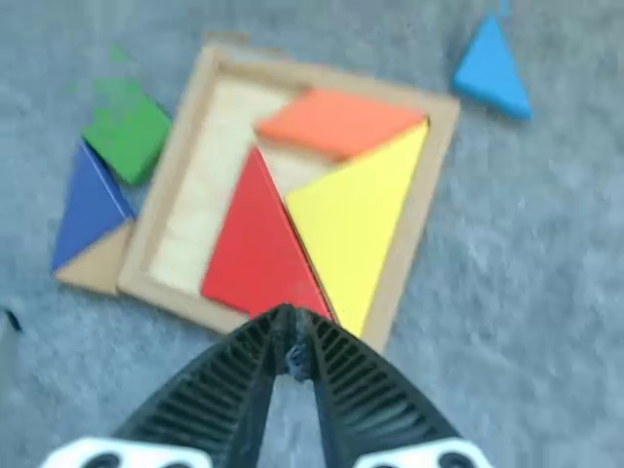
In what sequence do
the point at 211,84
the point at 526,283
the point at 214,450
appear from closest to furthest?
the point at 214,450 → the point at 526,283 → the point at 211,84

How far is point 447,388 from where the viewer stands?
18.1cm

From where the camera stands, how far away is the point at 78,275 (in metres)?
0.226

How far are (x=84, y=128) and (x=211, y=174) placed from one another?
0.088 metres

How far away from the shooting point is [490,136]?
198 mm

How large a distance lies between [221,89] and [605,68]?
0.180 metres

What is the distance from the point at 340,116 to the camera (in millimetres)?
210

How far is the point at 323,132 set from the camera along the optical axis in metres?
0.210

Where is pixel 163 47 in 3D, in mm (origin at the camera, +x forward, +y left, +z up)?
(249, 81, 101)

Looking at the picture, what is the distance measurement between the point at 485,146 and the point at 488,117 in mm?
14

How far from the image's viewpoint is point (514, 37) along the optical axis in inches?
8.14

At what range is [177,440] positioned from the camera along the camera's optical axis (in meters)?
0.080

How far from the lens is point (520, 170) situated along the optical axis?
0.631 ft

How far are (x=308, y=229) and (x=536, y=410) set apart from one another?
11.7cm

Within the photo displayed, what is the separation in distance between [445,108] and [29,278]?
226 mm

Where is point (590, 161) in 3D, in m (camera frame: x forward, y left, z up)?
(0.187, -0.119, 0.028)

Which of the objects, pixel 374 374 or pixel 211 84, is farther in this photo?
pixel 211 84

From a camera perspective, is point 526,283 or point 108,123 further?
point 108,123

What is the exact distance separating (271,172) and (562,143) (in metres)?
0.129

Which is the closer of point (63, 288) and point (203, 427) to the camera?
point (203, 427)

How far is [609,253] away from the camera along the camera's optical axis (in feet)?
0.584

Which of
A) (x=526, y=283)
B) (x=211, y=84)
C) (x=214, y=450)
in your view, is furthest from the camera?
(x=211, y=84)

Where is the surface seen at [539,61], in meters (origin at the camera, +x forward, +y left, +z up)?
(0.202, -0.105, 0.076)
